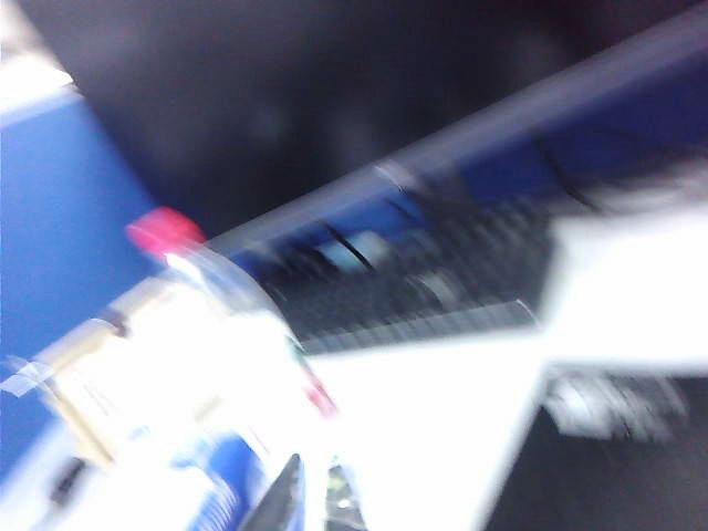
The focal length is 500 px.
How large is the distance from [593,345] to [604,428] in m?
0.080

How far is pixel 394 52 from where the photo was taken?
0.437 m

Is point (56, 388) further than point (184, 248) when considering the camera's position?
Yes

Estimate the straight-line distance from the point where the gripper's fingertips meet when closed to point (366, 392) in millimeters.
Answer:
377

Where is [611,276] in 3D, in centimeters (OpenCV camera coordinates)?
(21.2, 1.0, 42.8)

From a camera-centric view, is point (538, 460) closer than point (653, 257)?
Yes

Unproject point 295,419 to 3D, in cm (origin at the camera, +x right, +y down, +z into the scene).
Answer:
(-4.6, 11.1, 35.8)

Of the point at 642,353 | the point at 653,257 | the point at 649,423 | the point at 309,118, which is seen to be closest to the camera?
the point at 649,423

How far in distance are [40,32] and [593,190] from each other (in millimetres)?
628

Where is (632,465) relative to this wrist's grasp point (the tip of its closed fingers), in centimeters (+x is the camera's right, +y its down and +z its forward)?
(15.7, 7.3, 17.9)

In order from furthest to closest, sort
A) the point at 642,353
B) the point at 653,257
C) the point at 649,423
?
the point at 653,257, the point at 642,353, the point at 649,423

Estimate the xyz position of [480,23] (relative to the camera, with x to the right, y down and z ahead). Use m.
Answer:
(0.096, -0.192, 0.405)

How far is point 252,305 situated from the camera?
34.6 cm

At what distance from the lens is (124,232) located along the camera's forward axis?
2.724 feet

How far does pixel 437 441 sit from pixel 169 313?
1.209ft

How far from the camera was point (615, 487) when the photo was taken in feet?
0.883

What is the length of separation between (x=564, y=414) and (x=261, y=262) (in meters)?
0.526

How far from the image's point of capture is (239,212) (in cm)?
59.2

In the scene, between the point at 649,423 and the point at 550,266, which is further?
the point at 550,266

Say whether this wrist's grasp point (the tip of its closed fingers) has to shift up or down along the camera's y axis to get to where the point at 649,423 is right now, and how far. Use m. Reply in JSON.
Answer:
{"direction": "down", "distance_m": 0.055}

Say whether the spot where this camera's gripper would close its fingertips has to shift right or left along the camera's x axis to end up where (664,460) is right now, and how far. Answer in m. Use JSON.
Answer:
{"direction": "right", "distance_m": 0.170}

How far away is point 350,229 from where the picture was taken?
73.4 centimetres

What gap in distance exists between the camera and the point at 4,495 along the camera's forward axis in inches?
25.44

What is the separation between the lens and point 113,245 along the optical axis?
81.4cm

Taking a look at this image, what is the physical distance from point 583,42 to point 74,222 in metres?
0.730

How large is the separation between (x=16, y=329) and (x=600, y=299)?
72.7 centimetres

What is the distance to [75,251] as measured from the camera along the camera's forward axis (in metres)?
0.770
